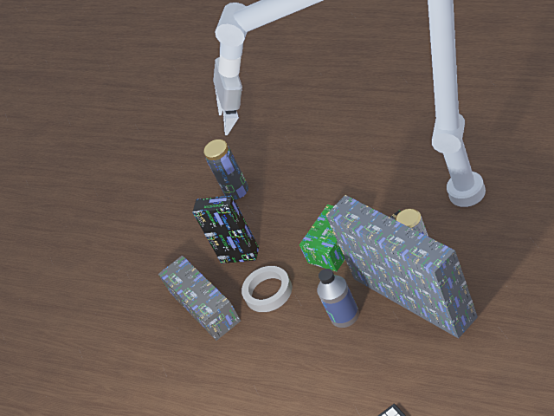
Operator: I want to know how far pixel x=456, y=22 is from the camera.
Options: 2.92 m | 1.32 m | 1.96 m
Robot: 2.92 m
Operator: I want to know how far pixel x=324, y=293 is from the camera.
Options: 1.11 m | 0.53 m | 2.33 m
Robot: 2.33 m
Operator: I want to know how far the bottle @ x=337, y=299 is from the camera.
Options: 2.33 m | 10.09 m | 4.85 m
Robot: 2.33 m
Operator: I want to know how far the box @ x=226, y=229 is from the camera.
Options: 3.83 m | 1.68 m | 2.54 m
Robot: 2.54 m
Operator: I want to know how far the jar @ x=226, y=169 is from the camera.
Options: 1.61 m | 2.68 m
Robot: 2.68 m
